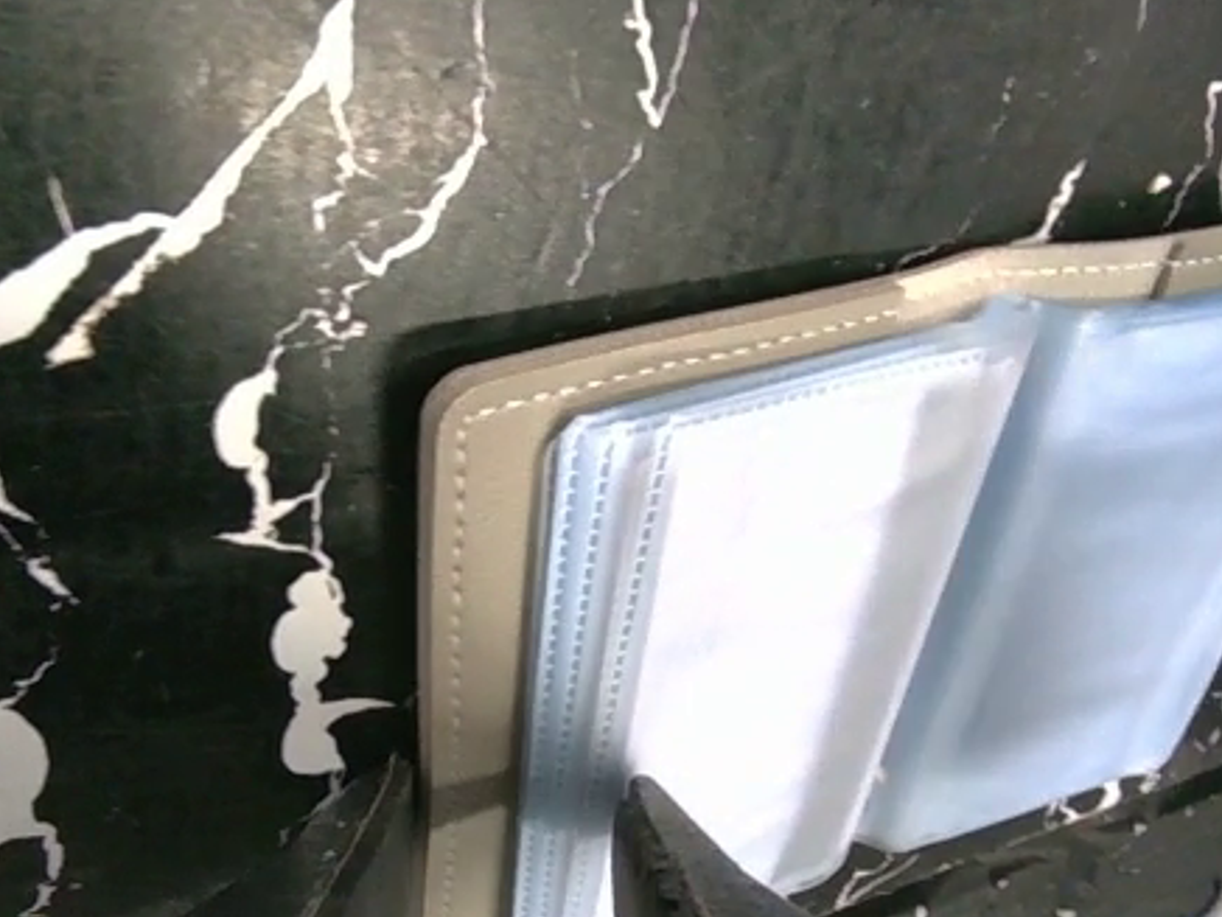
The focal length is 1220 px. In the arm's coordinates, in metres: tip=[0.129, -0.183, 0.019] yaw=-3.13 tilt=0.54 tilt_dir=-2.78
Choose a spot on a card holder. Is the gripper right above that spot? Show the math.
Card holder: pixel (1192, 399)
Spot straight below the gripper: (498, 775)
Error right in the image ≈ 0.098 m
Error up in the image ≈ 0.032 m
Image right, in the arm's axes = (cos(yaw), sin(yaw)) = (cos(-3.13), sin(-3.13)) = (-1.000, -0.012)
Image up, in the arm's axes = (-sin(yaw), cos(yaw)) = (0.012, -1.000)
Move = error right × image right + error up × image up = 0.098 × (-1.000, -0.012) + 0.032 × (0.012, -1.000) = (-0.098, -0.033) m
Goal = tip + move = (0.129, -0.183) + (-0.098, -0.033) = (0.031, -0.216) m
Length of the move = √((-0.098)² + (-0.033)²) = 0.103 m
Lined up (within 0.02 m)? 0.103 ≥ 0.02, so no
